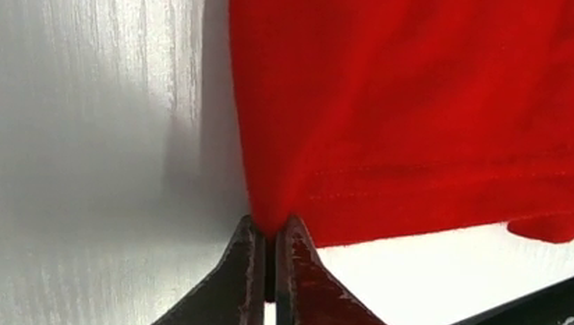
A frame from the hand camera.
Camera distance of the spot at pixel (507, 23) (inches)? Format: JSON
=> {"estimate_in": 6.3}
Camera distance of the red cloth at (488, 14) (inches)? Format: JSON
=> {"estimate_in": 6.1}
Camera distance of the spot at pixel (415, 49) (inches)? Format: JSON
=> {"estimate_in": 5.9}
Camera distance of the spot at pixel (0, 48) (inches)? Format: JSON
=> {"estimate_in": 4.2}
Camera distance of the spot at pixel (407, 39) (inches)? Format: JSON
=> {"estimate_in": 5.8}
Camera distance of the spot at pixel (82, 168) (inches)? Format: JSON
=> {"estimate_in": 4.8}
